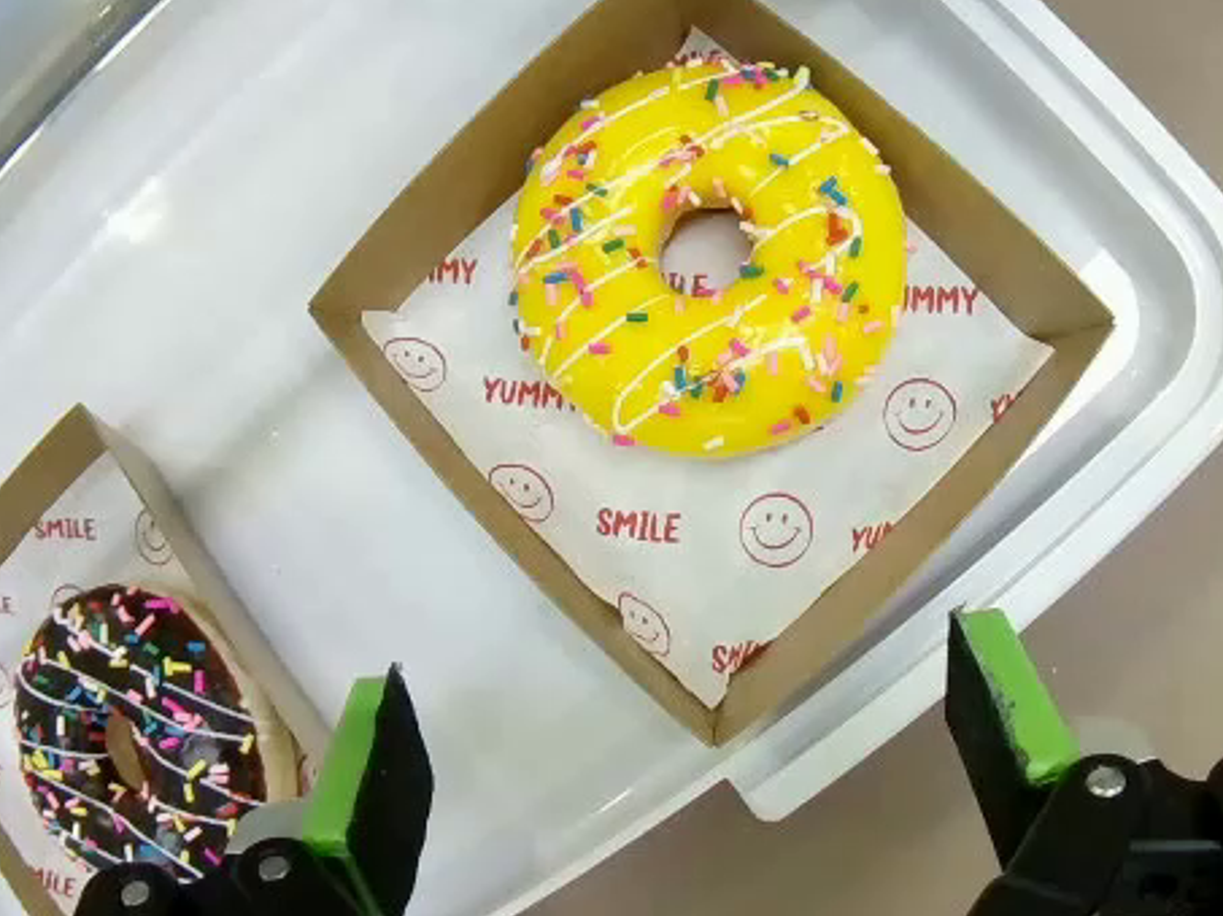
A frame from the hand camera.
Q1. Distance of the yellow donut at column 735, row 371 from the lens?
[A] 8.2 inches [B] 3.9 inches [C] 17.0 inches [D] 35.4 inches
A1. A

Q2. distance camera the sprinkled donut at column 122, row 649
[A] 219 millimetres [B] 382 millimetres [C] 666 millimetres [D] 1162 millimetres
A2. A

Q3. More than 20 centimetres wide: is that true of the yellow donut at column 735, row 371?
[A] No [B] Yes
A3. A

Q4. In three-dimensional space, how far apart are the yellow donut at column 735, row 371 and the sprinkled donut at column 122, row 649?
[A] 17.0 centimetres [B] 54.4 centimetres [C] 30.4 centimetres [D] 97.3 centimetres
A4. A

